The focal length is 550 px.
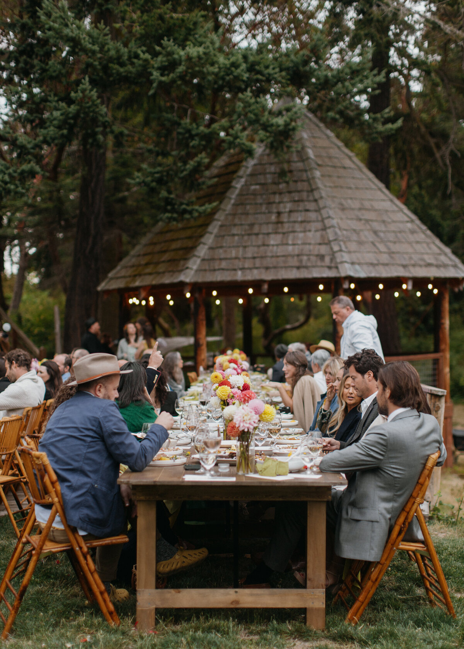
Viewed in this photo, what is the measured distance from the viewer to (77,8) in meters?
10.1

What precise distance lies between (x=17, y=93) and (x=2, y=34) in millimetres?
1813

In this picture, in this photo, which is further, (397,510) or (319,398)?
(319,398)

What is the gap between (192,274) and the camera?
9.87 metres

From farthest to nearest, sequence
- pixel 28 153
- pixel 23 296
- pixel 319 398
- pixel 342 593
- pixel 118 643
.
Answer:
pixel 23 296
pixel 28 153
pixel 319 398
pixel 342 593
pixel 118 643

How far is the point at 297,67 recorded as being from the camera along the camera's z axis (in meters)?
10.5

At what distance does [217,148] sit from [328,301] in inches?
587

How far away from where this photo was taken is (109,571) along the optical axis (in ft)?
12.5

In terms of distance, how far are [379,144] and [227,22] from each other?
5.00 m

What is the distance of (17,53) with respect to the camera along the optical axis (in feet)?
31.9

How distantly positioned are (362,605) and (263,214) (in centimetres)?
830

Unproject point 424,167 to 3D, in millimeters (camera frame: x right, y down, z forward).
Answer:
(5721, -4677, 16219)

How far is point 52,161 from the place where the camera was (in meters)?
12.8

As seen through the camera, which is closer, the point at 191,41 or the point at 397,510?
the point at 397,510

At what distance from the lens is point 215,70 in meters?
9.55

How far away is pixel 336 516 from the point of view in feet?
13.1

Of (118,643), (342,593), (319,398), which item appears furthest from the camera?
(319,398)

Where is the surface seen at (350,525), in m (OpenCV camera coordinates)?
(0.76, 1.30, 3.53)

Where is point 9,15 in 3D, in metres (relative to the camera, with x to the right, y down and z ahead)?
(-4.44, -6.16, 10.89)

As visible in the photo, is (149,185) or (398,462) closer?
(398,462)

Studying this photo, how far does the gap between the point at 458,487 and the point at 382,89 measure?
10.3 m

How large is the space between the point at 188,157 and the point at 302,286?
3.78 metres

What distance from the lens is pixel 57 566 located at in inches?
179
